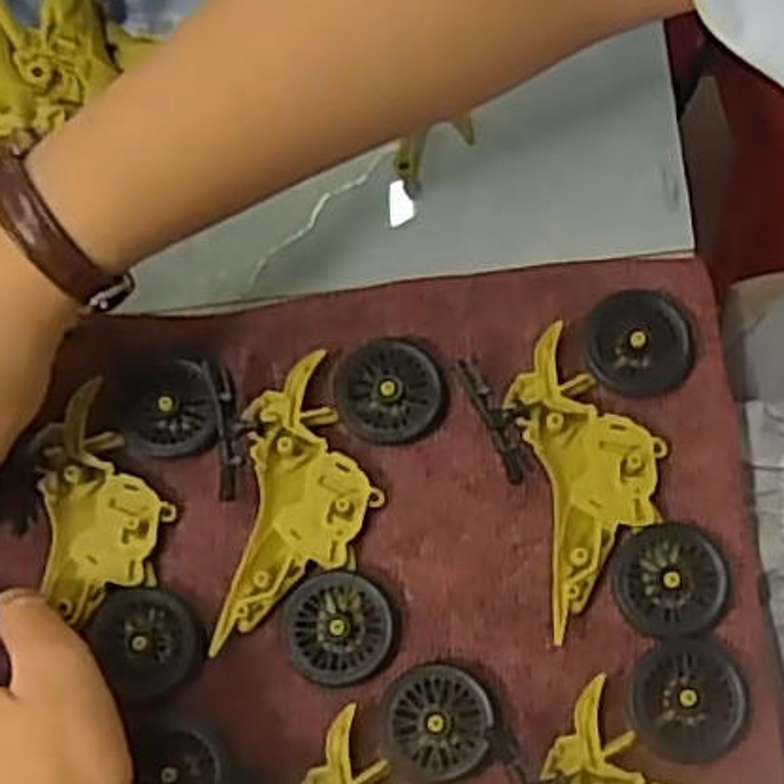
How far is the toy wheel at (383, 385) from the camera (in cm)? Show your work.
Endpoints: (333, 392), (450, 392)
Real span ≈ 4.1 cm
Apparent span = 450 − 333 = 117 px
Focal length ≈ 1090 px
Distance = focal length × real span ÷ apparent span = 1090 × 4.1 ÷ 117 = 38.2 cm
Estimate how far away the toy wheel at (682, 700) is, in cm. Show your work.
Endpoints: (690, 638), (689, 765)
Real span ≈ 4.0 cm
Apparent span = √((690 − 689)² + (765 − 638)²) = 127 px
Distance = focal length × real span ÷ apparent span = 1090 × 4.0 ÷ 127 = 34.3 cm
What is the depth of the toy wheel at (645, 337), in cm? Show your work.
Endpoints: (583, 343), (696, 343)
Real span ≈ 4.0 cm
Apparent span = 696 − 583 = 113 px
Distance = focal length × real span ÷ apparent span = 1090 × 4.0 ÷ 113 = 38.6 cm
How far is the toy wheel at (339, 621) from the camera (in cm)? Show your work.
Endpoints: (279, 626), (398, 626)
Real span ≈ 4.0 cm
Apparent span = 398 − 279 = 119 px
Distance = focal length × real span ÷ apparent span = 1090 × 4.0 ÷ 119 = 36.6 cm
